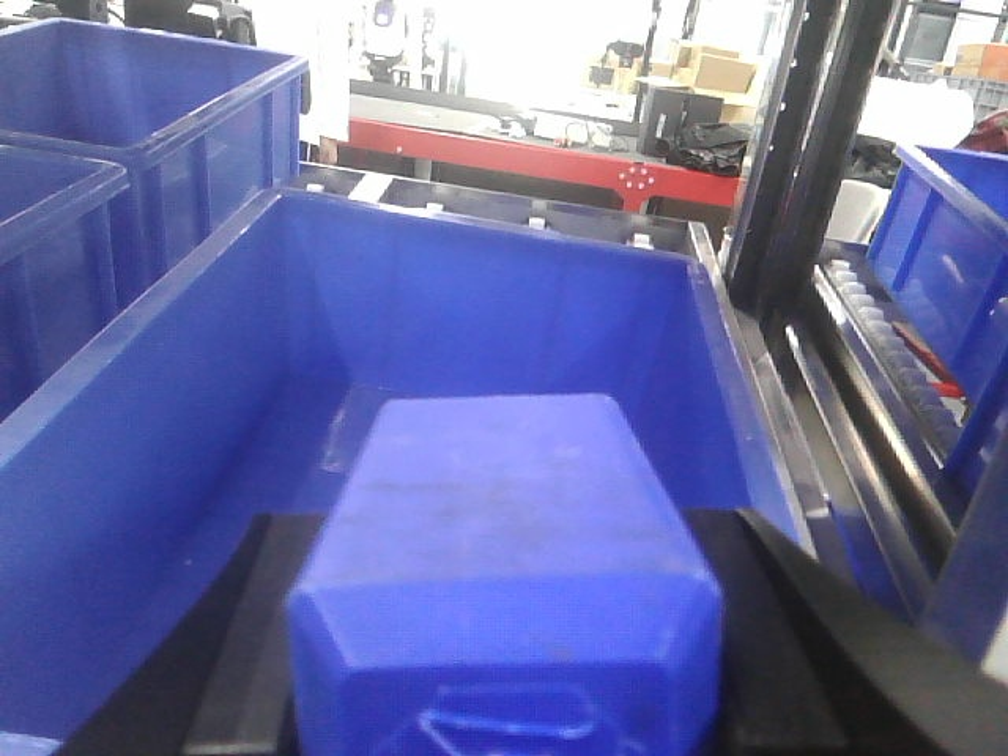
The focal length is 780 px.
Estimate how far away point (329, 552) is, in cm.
7.7
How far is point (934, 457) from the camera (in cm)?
70.2
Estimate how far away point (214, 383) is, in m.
0.53
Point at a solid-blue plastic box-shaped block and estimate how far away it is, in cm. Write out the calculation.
Location: (506, 591)
Edge pixels: (301, 575), (711, 575)
Span in pixels = 711 − 301 = 410 px
Physical span ≈ 3.8 cm
Depth = focal length × physical span ÷ span in pixels = 780 × 3.8 ÷ 410 = 7.2 cm
